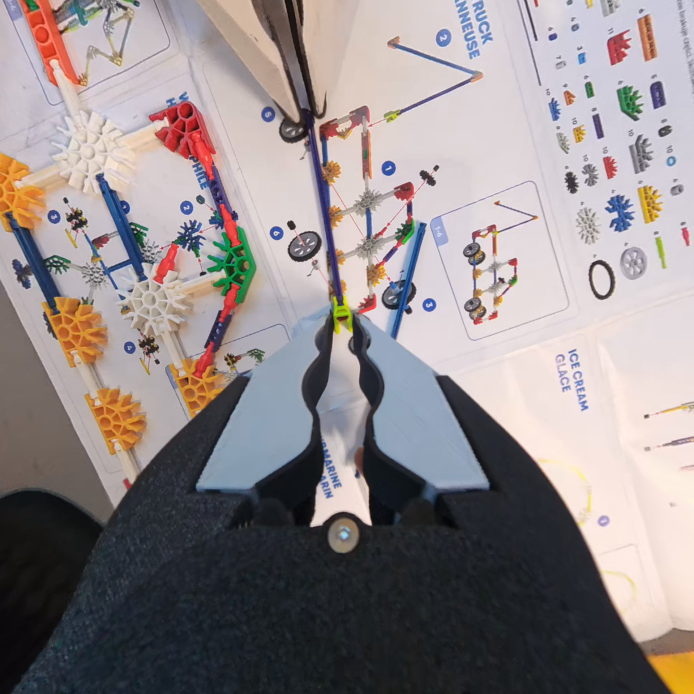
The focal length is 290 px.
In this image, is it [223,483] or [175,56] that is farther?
[175,56]

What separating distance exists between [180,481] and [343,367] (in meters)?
0.103

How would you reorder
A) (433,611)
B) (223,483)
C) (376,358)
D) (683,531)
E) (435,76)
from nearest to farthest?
(433,611) → (223,483) → (376,358) → (435,76) → (683,531)

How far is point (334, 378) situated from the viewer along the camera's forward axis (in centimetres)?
16.0

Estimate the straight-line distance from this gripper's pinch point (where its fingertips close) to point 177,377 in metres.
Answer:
0.098

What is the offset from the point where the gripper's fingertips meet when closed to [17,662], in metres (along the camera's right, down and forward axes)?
(-0.196, 0.202, 0.021)

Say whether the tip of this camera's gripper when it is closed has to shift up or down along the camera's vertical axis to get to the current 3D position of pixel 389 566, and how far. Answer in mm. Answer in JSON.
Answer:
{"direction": "down", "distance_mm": 50}

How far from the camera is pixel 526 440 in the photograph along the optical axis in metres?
0.157

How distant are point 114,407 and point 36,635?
0.144 metres

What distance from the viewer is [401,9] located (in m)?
0.133

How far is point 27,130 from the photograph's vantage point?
149 mm

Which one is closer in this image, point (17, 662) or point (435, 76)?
point (435, 76)

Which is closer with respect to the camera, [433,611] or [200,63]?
[433,611]

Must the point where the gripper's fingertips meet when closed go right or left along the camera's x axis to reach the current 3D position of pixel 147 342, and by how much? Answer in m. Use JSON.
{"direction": "left", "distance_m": 0.112}

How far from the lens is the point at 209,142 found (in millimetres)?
142

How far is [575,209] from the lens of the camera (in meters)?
0.141

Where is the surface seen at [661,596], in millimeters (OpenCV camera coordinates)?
(176, 140, 163)

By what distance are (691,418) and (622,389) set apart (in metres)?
0.037

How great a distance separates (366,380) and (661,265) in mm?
159

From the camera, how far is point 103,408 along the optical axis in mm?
168

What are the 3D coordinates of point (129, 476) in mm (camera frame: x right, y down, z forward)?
(-125, 75, 168)

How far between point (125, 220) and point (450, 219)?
6.57 inches

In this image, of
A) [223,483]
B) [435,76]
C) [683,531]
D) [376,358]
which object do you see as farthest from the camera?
[683,531]

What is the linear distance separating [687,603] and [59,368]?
1.244ft

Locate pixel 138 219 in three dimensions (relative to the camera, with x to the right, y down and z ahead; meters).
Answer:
(-0.110, -0.067, 0.154)

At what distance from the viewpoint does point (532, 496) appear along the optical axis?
0.202 ft

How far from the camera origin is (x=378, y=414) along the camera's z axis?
3.19 inches
